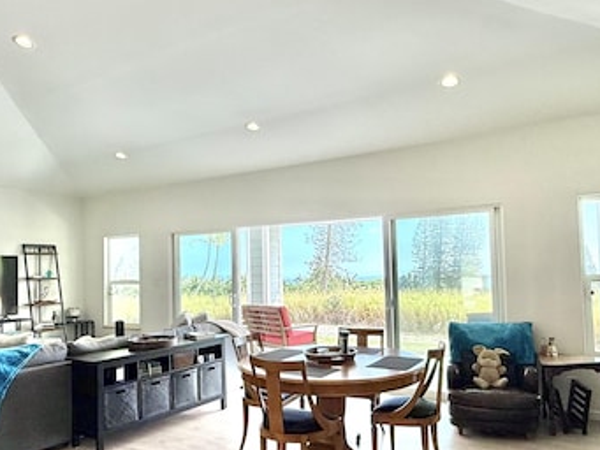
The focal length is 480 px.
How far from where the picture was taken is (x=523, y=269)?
4.36m

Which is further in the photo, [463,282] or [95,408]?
[463,282]

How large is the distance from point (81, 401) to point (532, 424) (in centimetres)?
363

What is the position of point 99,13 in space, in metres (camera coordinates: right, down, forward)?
(-1.47, -1.57, 3.96)

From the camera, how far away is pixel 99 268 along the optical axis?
8240 mm

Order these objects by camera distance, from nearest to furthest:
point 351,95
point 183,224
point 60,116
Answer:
point 351,95, point 60,116, point 183,224

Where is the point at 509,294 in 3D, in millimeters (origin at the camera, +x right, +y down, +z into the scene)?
(2060, 685, 4415)

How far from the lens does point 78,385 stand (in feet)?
13.2

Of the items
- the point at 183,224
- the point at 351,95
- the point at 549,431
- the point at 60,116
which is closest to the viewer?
the point at 549,431

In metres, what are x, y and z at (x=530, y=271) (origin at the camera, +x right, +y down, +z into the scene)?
(2.22, 0.45, 4.32)

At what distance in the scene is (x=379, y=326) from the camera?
5337mm

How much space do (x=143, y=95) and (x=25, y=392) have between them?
2873 millimetres

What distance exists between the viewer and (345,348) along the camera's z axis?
3545 millimetres

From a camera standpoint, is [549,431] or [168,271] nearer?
[549,431]

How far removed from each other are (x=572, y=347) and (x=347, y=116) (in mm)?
3032

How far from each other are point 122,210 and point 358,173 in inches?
168

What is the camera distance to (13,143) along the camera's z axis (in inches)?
255

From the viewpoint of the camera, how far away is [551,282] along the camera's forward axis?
13.8 feet

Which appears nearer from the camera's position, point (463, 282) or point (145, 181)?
point (463, 282)

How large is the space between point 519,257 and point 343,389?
2.54m

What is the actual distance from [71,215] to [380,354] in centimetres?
658

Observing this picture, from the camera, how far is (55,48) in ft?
14.9

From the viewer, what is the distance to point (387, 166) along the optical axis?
534cm
